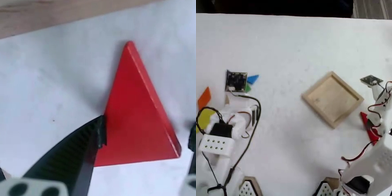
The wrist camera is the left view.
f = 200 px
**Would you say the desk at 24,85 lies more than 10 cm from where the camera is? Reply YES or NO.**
YES

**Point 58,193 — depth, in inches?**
Around 2.9 in.

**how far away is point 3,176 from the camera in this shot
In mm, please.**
Its depth is about 195 mm.

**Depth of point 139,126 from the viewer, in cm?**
12.4 cm.

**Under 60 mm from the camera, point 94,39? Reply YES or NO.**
NO

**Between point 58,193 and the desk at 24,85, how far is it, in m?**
0.081 m

